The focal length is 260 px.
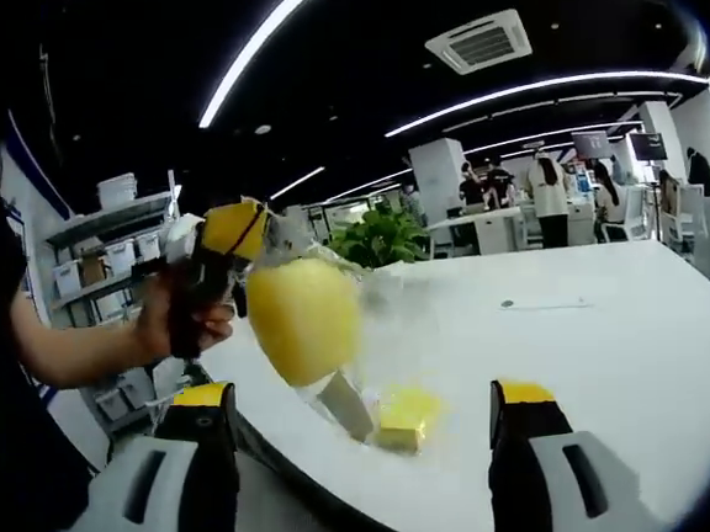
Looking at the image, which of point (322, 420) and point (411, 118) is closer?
point (322, 420)

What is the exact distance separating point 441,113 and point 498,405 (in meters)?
4.534

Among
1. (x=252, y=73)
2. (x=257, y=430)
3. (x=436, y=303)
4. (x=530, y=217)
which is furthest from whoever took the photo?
(x=530, y=217)

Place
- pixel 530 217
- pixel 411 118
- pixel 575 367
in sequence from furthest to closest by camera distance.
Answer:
pixel 411 118 → pixel 530 217 → pixel 575 367

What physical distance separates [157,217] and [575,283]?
3199 mm

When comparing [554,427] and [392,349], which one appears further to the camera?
[392,349]

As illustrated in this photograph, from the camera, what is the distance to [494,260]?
101.2 centimetres

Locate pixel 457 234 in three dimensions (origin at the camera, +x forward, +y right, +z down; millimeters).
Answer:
(3967, 1666, -517)

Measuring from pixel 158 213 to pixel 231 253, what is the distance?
2.741 metres

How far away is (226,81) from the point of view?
1.769 meters

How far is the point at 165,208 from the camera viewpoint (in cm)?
202.1

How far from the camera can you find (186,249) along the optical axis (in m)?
0.169

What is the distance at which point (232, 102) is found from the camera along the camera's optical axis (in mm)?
2341

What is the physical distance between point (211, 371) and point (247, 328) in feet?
1.265

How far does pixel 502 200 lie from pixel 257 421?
4.389 metres

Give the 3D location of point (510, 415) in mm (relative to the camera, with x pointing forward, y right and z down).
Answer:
(67, 54, 52)

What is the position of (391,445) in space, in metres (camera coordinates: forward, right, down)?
(0.293, 0.048, 0.247)

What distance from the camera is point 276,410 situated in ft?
1.438

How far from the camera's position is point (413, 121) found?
3.888m

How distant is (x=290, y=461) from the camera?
0.298 m

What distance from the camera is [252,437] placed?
0.376m

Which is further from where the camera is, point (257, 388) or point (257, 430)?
point (257, 388)

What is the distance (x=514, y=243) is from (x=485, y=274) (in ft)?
8.472
